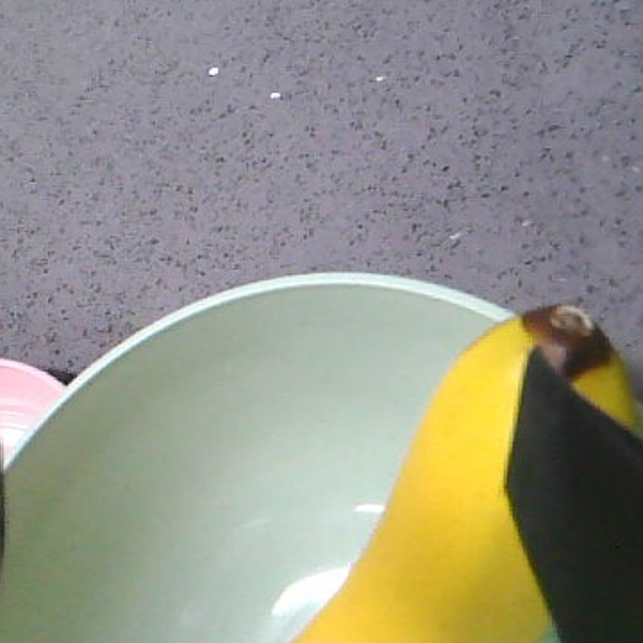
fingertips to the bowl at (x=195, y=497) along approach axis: 0.131 m
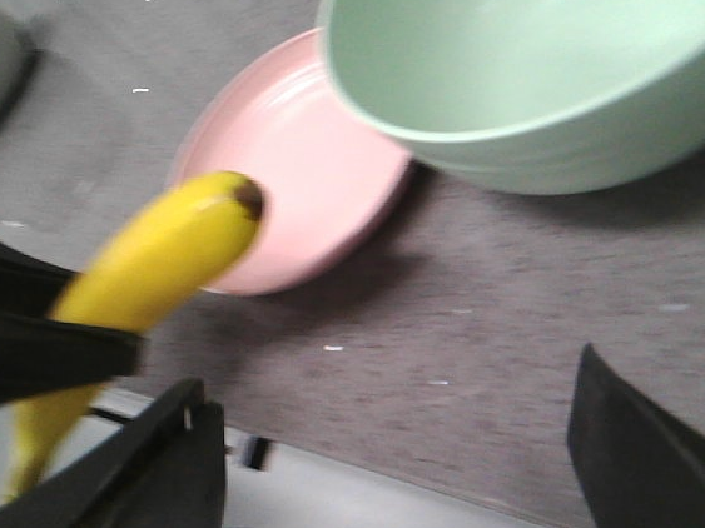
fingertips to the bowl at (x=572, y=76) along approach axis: 0.213 m
